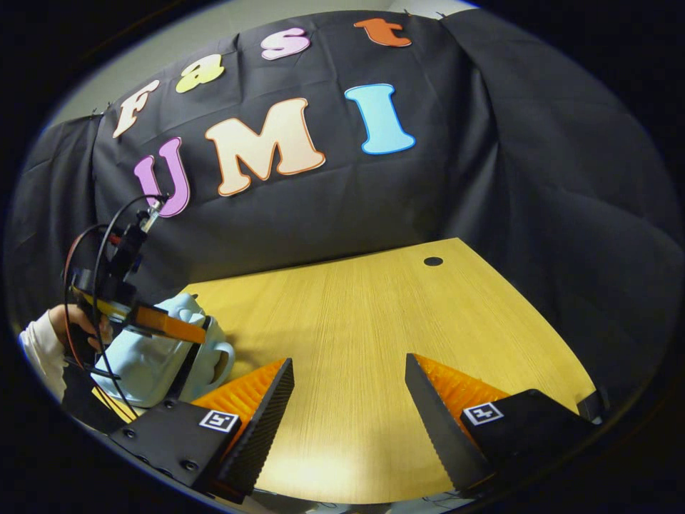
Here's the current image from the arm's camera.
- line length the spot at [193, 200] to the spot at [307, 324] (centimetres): 63
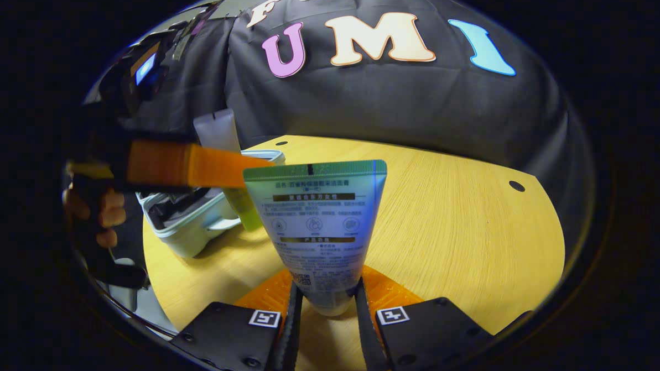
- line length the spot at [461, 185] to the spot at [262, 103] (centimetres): 96
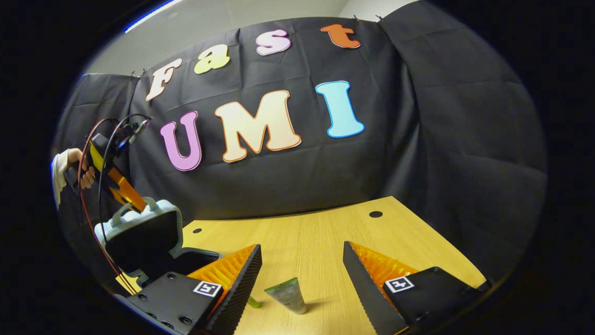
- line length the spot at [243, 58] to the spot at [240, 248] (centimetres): 102
